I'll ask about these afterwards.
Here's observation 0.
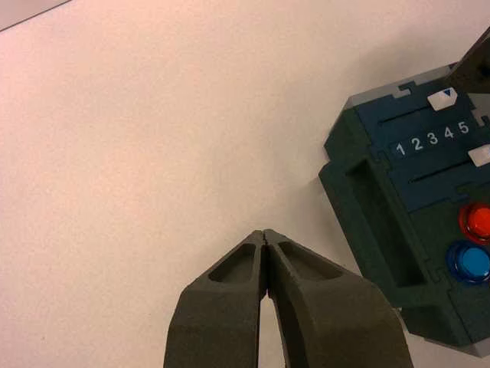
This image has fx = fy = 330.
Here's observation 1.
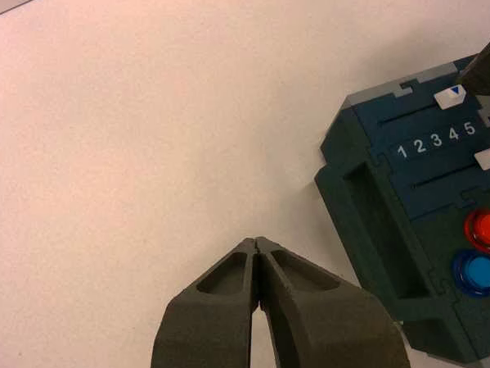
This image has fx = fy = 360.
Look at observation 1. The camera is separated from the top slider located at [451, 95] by 27.6 centimetres.
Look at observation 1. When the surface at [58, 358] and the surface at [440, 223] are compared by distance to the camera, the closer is the surface at [440, 223].
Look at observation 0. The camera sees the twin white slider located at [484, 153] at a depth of 25.5 centimetres.
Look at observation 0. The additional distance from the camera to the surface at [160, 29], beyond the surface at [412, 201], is 15.2 centimetres.
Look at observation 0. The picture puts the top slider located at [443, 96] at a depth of 27.3 centimetres.
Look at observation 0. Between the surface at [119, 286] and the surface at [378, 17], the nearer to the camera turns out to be the surface at [119, 286].
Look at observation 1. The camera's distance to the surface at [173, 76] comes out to 38.7 centimetres.
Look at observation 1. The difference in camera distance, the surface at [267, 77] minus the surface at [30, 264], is 6.5 centimetres.
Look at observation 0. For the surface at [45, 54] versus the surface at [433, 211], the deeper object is the surface at [45, 54].
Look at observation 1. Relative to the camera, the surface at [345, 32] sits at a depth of 40.9 centimetres.
